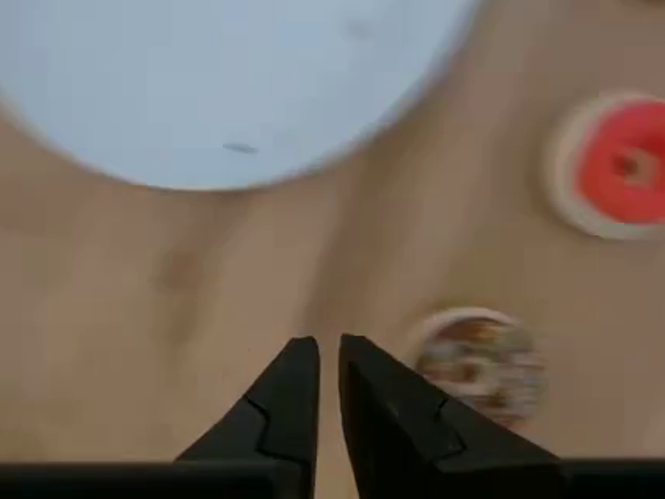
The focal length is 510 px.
estimated depth of the point at (494, 287) (mm) ... 195
farthest of the red donut at (632, 159) and the point at (240, 430) ... red donut at (632, 159)
the brown donut at (479, 361) range from camera (mm) ... 187
range the point at (651, 40) to the red donut at (632, 159) (mm) ... 51
distance the brown donut at (479, 361) to the point at (403, 471) (mm) ... 127
more distant of the point at (403, 471) / the point at (604, 292) ... point at (604, 292)
